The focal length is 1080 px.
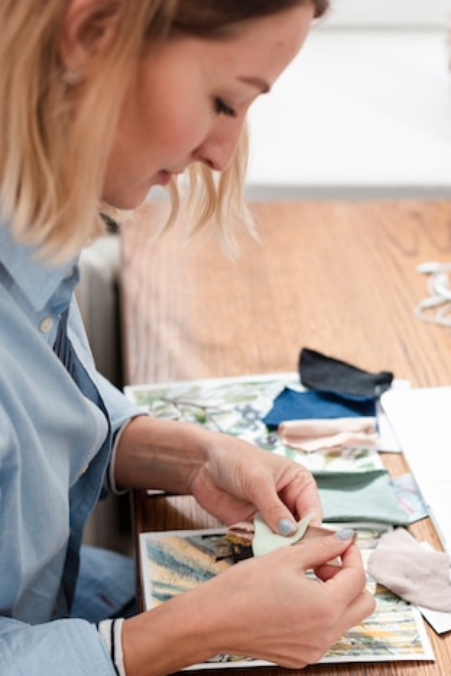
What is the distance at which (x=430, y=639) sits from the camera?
2.98 ft

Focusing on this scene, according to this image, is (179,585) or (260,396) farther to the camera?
(260,396)

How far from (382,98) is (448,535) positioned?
1.11m

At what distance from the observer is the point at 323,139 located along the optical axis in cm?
179

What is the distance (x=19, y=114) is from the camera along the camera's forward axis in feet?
2.36

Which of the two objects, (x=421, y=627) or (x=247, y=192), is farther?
(x=247, y=192)

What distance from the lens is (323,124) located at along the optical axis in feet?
6.03

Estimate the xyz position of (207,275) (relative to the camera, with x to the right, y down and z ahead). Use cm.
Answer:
(-2, -8, 142)

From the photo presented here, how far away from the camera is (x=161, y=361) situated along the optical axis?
49.6 inches

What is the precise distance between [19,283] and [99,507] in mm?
921

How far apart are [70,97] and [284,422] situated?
0.51 metres

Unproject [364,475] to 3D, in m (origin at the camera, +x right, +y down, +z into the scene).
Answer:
(0.14, 0.14, 1.08)

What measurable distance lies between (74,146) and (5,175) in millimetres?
52

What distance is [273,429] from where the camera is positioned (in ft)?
3.80

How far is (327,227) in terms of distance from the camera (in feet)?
5.02

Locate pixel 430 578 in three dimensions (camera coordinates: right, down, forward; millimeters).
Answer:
(182, 214, 955)

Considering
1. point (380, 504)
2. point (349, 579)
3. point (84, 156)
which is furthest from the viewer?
point (380, 504)

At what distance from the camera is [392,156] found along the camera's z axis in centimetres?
174

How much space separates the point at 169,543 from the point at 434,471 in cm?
28

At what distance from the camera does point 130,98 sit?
77cm

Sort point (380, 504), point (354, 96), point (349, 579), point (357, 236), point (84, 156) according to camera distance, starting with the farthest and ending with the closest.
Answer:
1. point (354, 96)
2. point (357, 236)
3. point (380, 504)
4. point (349, 579)
5. point (84, 156)

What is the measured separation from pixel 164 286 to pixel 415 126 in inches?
26.3

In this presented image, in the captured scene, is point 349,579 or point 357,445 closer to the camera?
point 349,579
